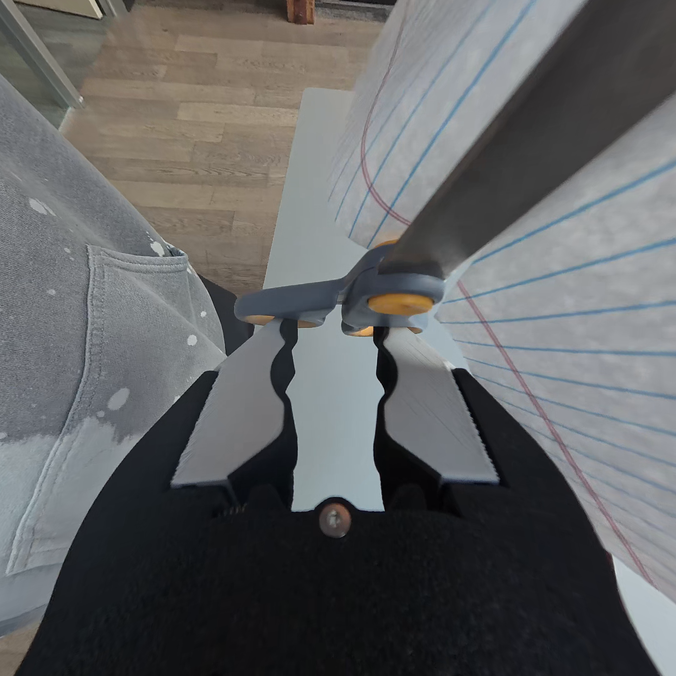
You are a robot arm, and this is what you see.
please estimate depth for the spot at pixel column 38, row 88
In cm, please. Leave out the unit.
=> 175.1
please estimate depth for the spot at pixel column 298, row 230
In cm, please. Leave out the unit.
=> 60.3
please estimate depth for the spot at pixel column 232, row 497
In cm, please. Leave out the unit.
=> 6.3
please estimate depth for the spot at pixel column 262, row 303
In cm, please. Leave out the unit.
=> 11.6
